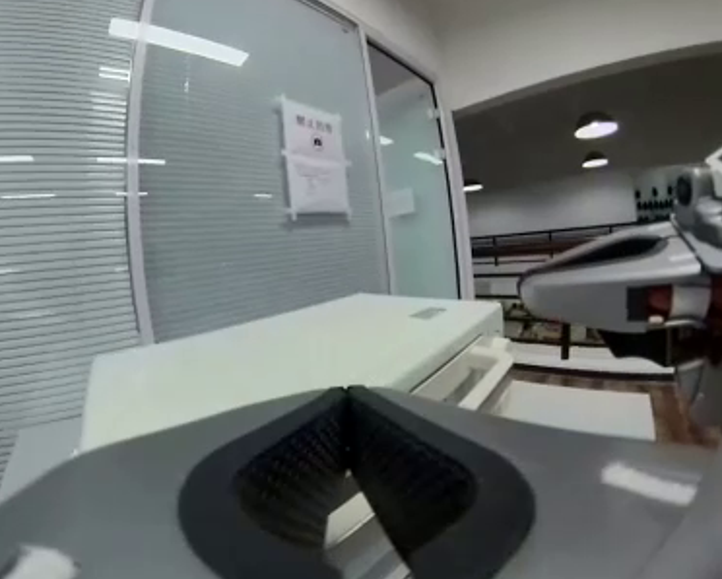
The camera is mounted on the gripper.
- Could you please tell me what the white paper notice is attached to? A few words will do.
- The glass partition
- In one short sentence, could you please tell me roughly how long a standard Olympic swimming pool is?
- A standard Olympic swimming pool is 50 metres long.
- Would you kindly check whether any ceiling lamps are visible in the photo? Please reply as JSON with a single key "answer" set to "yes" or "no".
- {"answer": "yes"}
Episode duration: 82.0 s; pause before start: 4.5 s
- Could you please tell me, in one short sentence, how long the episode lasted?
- The episode lasted 82.0 s.
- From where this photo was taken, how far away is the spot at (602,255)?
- It's roughly 15 cm from the lens.
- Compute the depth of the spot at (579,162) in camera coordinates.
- That's 466 cm.
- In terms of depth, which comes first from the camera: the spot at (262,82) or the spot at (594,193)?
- It looks like the spot at (262,82) is nearer.
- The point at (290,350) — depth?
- It's 27 cm away.
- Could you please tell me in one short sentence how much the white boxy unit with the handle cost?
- I'm sorry, but the photo can't show what it cost.
